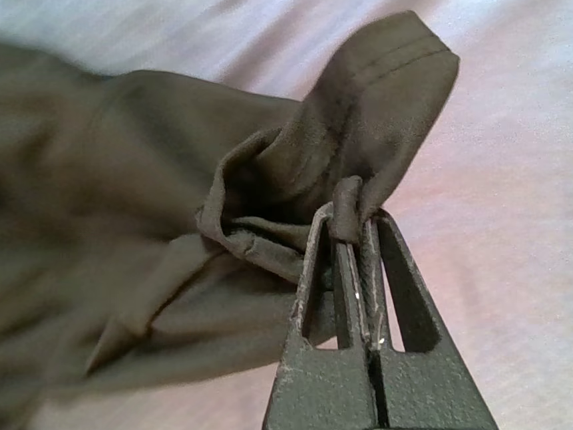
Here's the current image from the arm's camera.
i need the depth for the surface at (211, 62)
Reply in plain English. The surface at (211, 62) sits about 22.2 cm away.
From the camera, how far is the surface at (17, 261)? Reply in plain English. Roughly 22.7 cm.
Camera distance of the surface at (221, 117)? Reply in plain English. It's roughly 21.4 cm from the lens.
